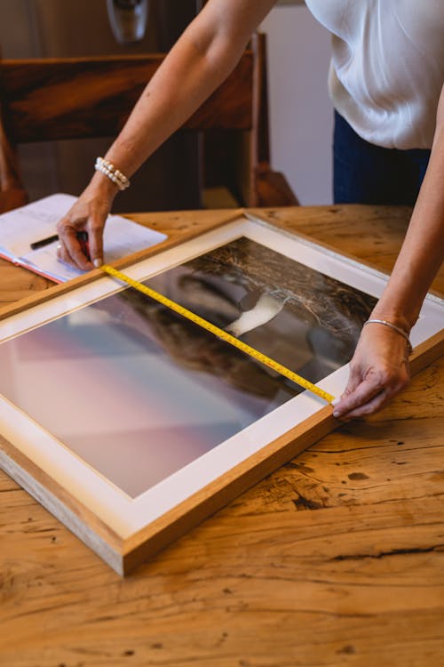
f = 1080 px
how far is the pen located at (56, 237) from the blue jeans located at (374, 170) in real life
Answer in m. roughly 0.71 m
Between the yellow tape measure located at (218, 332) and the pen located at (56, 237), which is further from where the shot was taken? The pen is further.
